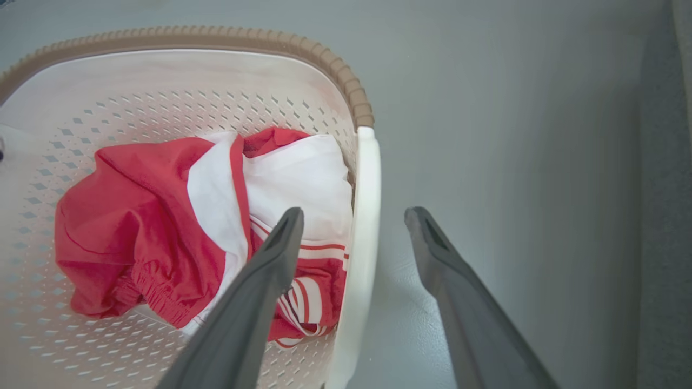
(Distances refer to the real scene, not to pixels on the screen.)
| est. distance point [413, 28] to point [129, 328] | 41.5 centimetres |
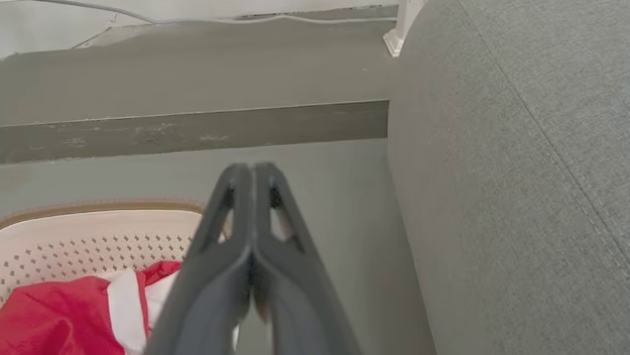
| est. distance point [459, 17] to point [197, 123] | 42.6 centimetres |
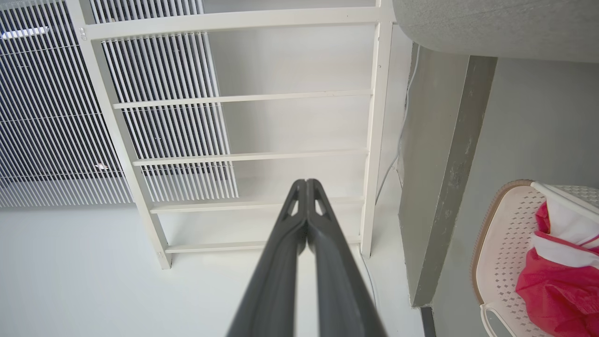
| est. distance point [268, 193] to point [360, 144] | 46.6 centimetres |
